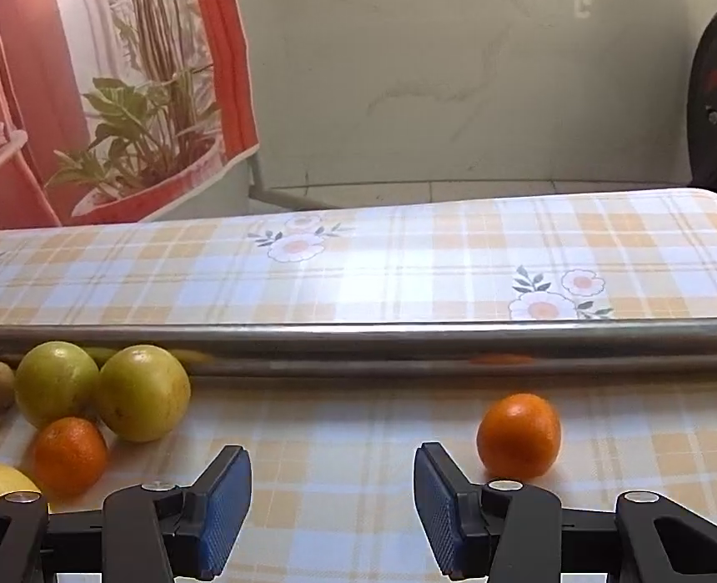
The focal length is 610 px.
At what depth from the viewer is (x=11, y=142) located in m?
0.814

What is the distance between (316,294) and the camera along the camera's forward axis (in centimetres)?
37.6

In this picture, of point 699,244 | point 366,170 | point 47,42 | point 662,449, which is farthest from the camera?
point 366,170

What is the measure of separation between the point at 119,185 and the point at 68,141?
0.435ft

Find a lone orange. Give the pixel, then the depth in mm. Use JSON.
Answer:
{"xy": [519, 434], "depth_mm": 241}

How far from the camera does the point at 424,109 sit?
1351 millimetres

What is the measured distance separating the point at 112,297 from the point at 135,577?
0.356 m

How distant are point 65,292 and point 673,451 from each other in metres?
0.389

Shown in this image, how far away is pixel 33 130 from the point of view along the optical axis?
2.771 ft

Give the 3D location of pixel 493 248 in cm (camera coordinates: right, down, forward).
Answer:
(8.8, -2.8, 39.9)

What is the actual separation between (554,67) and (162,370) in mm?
1248

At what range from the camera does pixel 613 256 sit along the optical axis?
380 mm

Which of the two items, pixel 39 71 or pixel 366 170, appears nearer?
pixel 39 71

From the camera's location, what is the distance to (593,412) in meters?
0.280

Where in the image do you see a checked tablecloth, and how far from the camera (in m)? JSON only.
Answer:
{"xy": [361, 247], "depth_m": 0.415}

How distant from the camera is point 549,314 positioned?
1.118 ft

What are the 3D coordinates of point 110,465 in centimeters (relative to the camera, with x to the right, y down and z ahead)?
(-12.1, 8.5, 28.1)

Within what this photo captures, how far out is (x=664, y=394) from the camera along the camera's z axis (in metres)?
0.280

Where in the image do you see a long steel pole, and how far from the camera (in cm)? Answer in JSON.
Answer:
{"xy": [328, 347], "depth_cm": 30.2}

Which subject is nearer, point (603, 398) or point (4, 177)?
point (603, 398)
